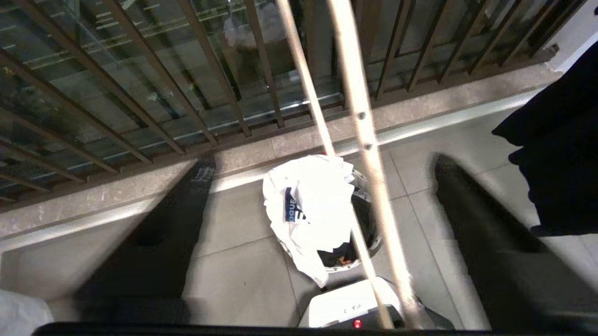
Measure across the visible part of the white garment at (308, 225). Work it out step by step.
Physical size ≈ 39.2 cm
Edges: (308, 156), (308, 275)
Apparent size = 275 − 156 = 119 px
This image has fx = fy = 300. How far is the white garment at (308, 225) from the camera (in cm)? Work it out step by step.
Distance = focal length × physical size ÷ apparent size = 300 × 39.2 ÷ 119 = 98.8 cm
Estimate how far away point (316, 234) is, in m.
0.987
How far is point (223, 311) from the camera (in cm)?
129.4
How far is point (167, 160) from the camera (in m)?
1.163
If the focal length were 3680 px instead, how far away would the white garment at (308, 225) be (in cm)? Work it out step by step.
Distance = focal length × physical size ÷ apparent size = 3680 × 39.2 ÷ 119 = 1212.2 cm
